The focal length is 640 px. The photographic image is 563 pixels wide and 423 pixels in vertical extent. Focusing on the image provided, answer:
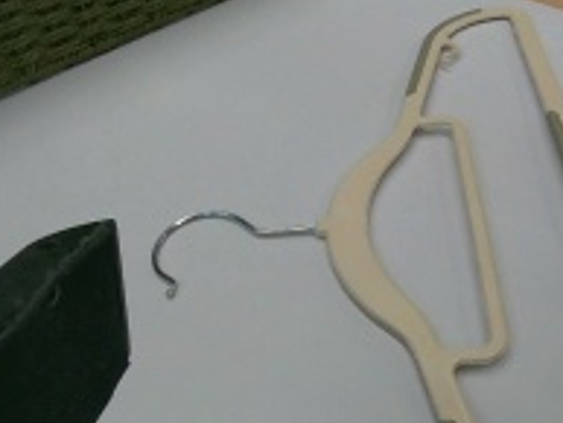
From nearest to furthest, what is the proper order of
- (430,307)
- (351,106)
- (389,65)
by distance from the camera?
(430,307)
(351,106)
(389,65)

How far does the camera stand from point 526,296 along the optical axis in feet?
0.821

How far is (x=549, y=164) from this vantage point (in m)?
0.306

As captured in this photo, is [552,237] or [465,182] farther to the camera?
[465,182]

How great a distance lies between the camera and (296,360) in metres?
0.247

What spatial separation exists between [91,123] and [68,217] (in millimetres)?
84

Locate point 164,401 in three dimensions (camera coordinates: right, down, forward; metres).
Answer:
(-0.043, 0.071, 0.243)

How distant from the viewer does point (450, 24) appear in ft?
1.370

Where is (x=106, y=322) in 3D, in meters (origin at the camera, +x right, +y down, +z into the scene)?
(-0.024, 0.016, 0.092)

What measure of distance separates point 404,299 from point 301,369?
0.050m

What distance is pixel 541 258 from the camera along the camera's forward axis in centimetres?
26.3

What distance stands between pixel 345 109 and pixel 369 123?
0.067 feet

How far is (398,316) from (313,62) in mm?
215

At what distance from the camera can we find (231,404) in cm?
23.7

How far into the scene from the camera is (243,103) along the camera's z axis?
1.274 ft

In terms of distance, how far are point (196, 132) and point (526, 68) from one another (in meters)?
0.202

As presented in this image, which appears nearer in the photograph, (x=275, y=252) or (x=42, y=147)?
(x=275, y=252)

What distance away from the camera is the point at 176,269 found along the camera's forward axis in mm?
293

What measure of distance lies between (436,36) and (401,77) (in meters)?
0.046

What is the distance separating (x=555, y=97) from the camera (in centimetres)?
33.8

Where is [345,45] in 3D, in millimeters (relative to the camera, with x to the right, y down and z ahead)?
(44, -112, 424)

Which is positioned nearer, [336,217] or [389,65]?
[336,217]

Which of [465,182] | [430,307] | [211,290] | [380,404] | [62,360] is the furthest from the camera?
[465,182]
